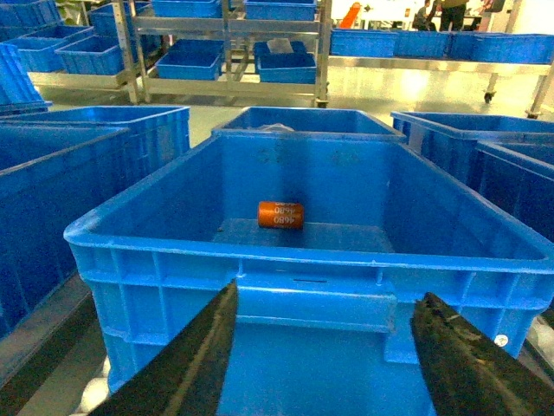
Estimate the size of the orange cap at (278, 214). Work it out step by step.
Physical size ~ 8.0 cm
Edges: (257, 214), (303, 216)
Size in the image = sqrt((303 - 257)**2 + (216 - 214)**2) = 46 px
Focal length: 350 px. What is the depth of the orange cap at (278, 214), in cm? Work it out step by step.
Depth = focal length * physical size / size in the image = 350 * 8.0 / 46 = 60.9 cm
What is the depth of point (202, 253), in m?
0.20
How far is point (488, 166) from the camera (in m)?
0.59
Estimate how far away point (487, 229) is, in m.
0.29
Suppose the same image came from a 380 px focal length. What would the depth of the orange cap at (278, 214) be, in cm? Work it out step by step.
Depth = focal length * physical size / size in the image = 380 * 8.0 / 46 = 66.1 cm
